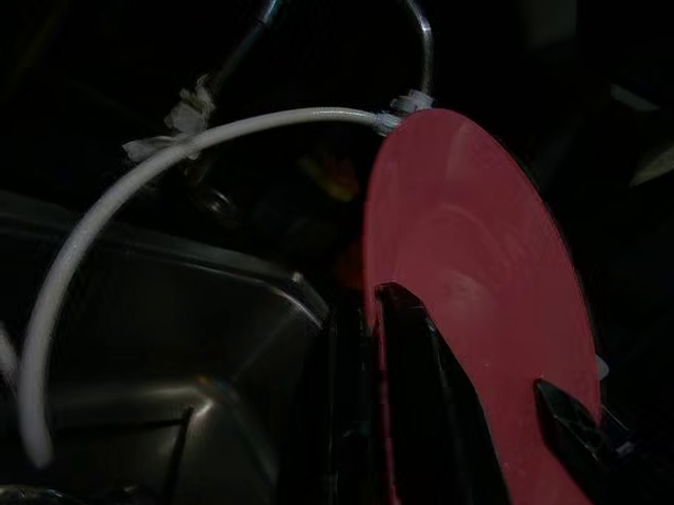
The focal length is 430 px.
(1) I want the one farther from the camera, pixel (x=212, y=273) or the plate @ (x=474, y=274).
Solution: pixel (x=212, y=273)
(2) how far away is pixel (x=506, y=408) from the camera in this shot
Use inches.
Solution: 6.8
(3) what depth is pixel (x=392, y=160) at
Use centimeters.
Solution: 13.4
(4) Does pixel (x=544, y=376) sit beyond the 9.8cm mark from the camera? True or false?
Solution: true
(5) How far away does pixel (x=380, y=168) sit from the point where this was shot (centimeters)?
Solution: 11.9
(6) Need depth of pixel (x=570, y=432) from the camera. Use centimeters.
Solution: 17.6
